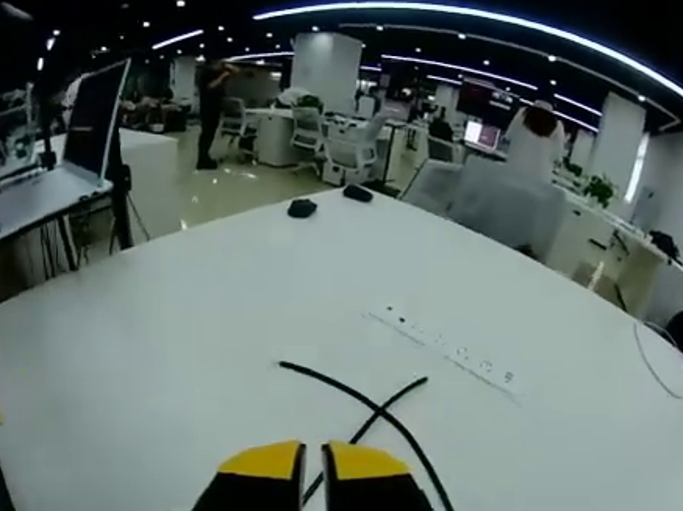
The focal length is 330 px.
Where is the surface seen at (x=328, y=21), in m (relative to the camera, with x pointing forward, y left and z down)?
(5.051, 0.139, -4.430)

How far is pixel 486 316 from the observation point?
0.576 metres

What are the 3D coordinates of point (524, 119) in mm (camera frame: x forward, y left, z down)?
(2138, -1421, -1098)

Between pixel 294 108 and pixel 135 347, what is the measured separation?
427.5 centimetres

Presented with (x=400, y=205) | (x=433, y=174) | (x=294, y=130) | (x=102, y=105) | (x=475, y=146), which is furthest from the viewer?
(x=294, y=130)

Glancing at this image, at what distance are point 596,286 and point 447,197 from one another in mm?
3013

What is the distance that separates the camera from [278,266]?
62.0 centimetres

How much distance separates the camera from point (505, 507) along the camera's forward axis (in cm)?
24.7

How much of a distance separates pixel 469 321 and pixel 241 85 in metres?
6.173

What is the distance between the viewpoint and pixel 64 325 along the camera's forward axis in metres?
0.375

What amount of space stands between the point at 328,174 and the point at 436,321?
10.950 ft

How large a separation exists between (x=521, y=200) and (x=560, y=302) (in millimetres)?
610

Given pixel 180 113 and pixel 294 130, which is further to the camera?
pixel 180 113

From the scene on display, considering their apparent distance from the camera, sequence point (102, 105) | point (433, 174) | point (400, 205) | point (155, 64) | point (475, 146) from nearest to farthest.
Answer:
point (102, 105) < point (400, 205) < point (433, 174) < point (475, 146) < point (155, 64)

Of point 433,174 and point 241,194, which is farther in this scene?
point 241,194

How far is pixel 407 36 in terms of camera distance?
509.8 cm

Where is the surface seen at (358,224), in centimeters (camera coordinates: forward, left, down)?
(87.1, -4.5, -8.3)

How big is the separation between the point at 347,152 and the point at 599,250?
3.846 metres

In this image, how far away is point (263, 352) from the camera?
417 mm

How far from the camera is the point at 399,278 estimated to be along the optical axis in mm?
645

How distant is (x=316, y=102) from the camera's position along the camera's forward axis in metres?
4.416

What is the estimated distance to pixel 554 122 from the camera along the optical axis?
1943 millimetres

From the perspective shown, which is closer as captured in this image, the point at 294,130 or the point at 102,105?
the point at 102,105
